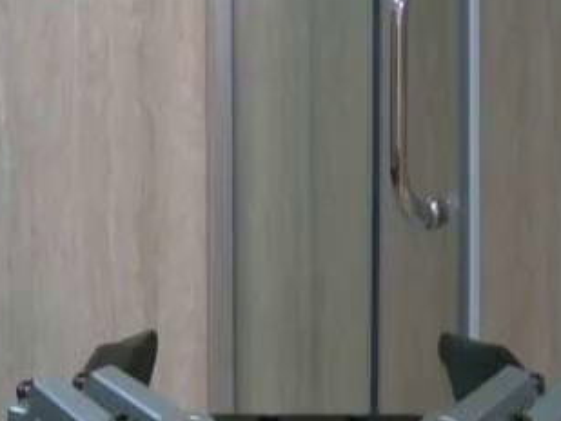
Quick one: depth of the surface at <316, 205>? 888 millimeters
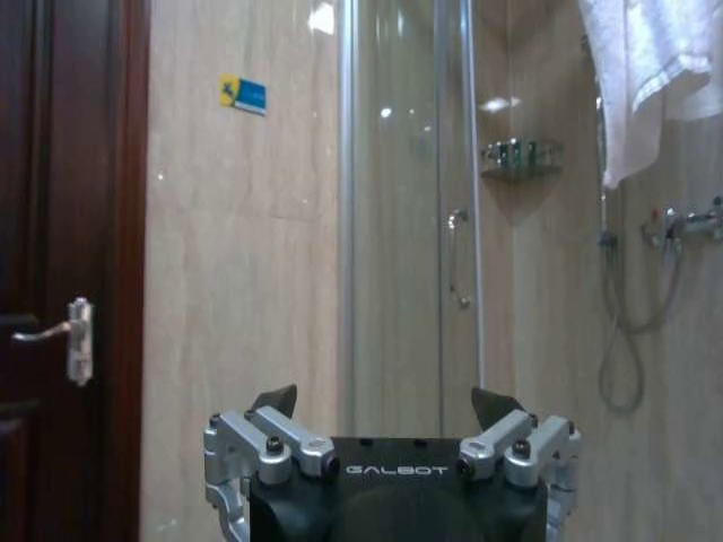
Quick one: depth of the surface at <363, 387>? 1025 millimeters
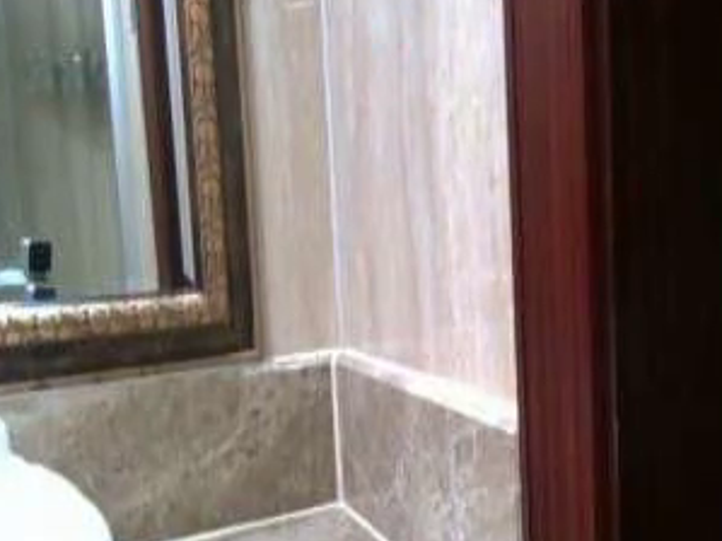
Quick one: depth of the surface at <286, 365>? 812 millimeters
